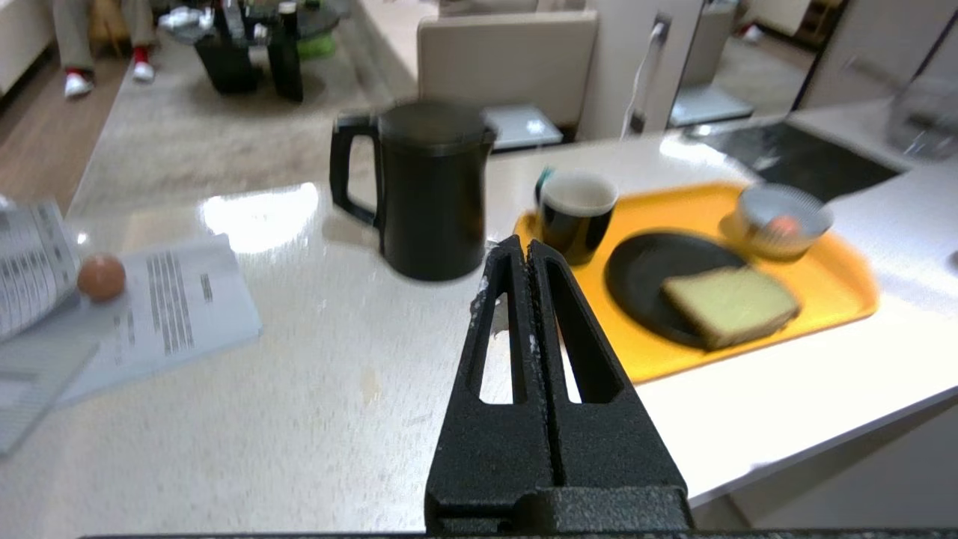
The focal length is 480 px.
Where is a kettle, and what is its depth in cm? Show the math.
Location: (433, 190)
Endpoints: (399, 272), (418, 100)
Size in the image = sqrt((418 - 399)**2 + (272 - 100)**2) = 173 px
Actual size ~ 20.4 cm
Depth = focal length * actual size / size in the image = 480 * 20.4 / 173 = 56.6 cm
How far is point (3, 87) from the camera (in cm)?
265.5
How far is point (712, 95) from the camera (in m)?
2.673
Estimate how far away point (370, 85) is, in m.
3.281
